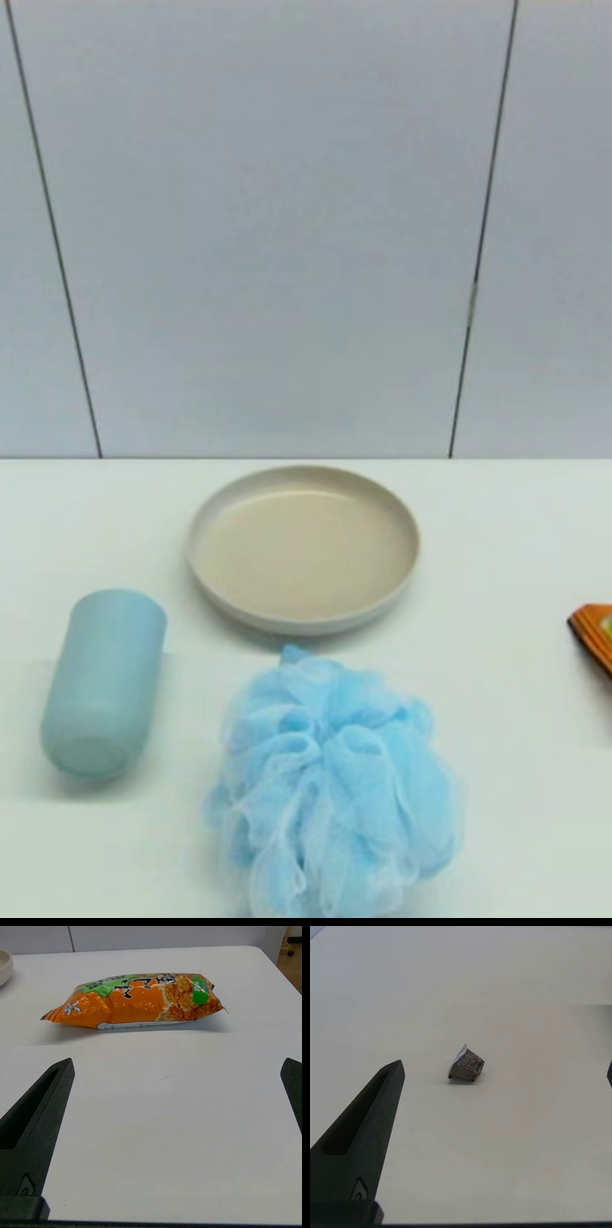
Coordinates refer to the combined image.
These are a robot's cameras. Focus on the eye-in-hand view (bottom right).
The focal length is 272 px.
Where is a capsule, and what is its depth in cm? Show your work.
Position in the image: (466, 1065)
Edge pixels: (458, 1079), (476, 1054)
Size in the image = sqrt((476 - 458)**2 + (1079 - 1054)**2) = 31 px
Real size ~ 3.0 cm
Depth = focal length * real size / size in the image = 272 * 3.0 / 31 = 26.3 cm
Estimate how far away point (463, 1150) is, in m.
0.217
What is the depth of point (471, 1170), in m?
0.206
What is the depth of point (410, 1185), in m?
0.198
